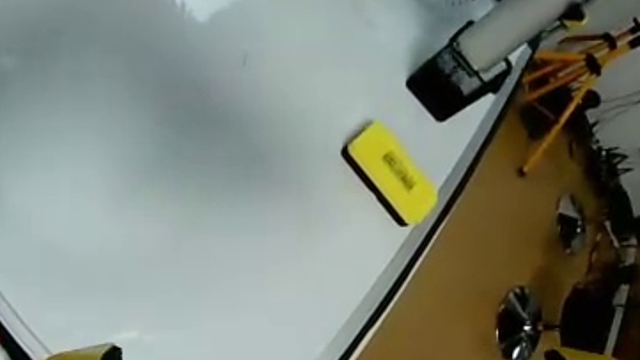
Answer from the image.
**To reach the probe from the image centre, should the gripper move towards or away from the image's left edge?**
Away from

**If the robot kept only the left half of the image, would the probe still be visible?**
No

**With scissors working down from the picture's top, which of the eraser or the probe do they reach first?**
The probe

